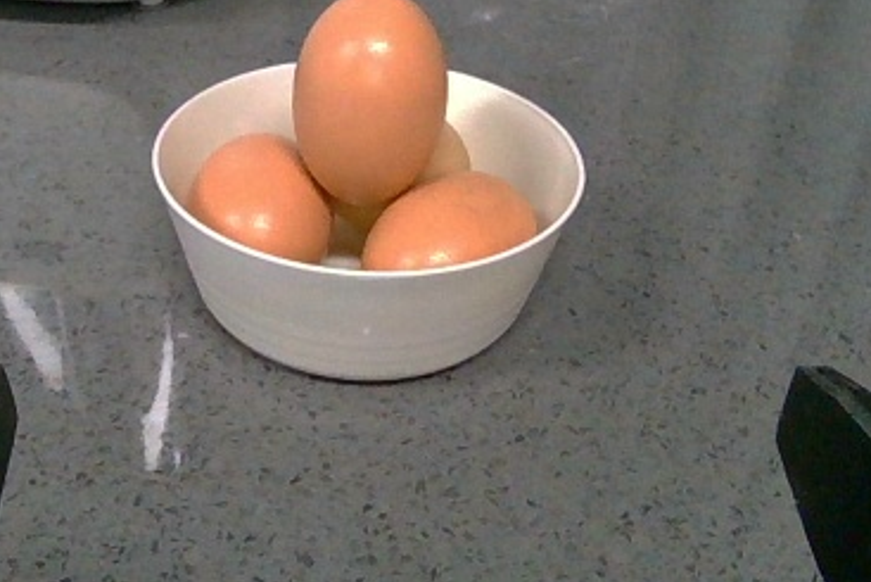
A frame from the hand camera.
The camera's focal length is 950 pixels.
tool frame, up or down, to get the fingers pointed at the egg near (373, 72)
down
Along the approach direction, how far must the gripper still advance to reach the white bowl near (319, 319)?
10.7 centimetres
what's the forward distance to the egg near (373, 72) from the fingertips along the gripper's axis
15.1 centimetres
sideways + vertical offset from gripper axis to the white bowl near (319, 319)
left 0.5 centimetres, down 7.6 centimetres
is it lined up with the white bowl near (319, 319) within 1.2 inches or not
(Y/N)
N
